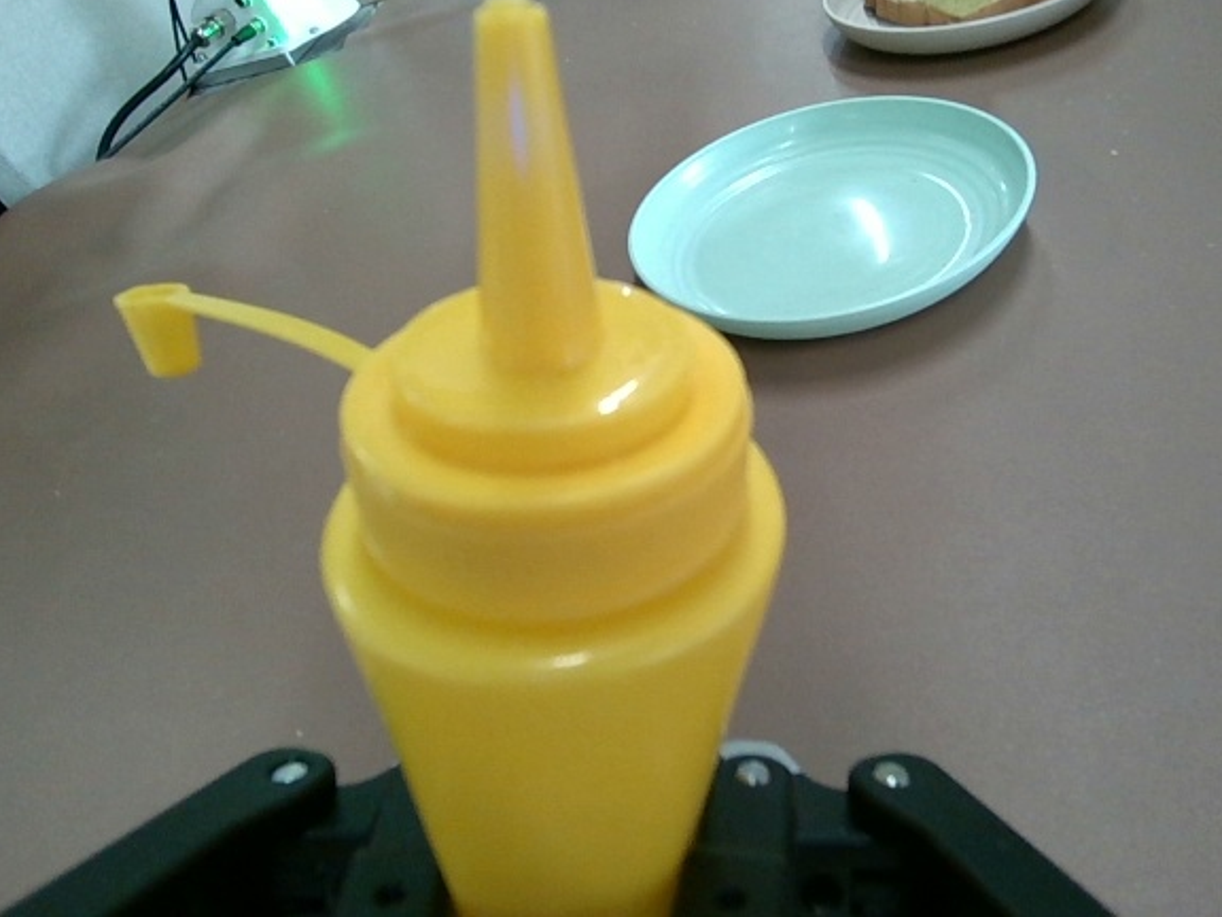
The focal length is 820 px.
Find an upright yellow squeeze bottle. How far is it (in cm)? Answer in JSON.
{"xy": [544, 597], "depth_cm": 7.0}
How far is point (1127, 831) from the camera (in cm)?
20.6
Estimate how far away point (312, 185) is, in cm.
67.7
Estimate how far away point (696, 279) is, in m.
0.417
